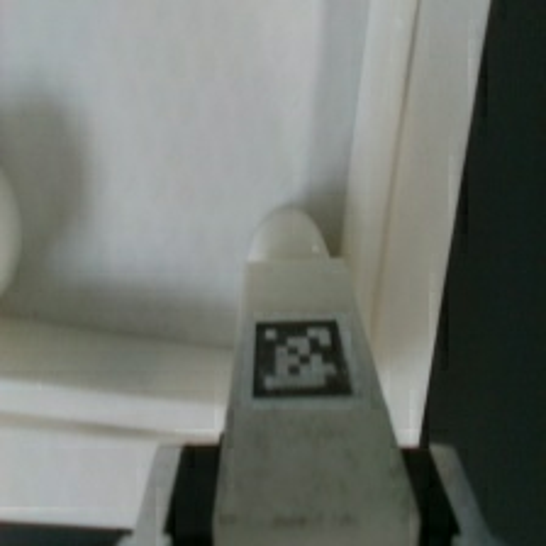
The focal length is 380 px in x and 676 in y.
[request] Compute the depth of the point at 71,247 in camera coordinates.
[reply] 0.142 m.
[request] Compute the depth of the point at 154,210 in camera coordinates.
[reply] 0.142 m.
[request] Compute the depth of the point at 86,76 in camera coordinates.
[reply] 0.132 m.
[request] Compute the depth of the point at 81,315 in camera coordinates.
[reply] 0.147 m.
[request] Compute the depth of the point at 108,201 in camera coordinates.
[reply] 0.140 m.
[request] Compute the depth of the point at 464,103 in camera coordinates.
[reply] 0.117 m.
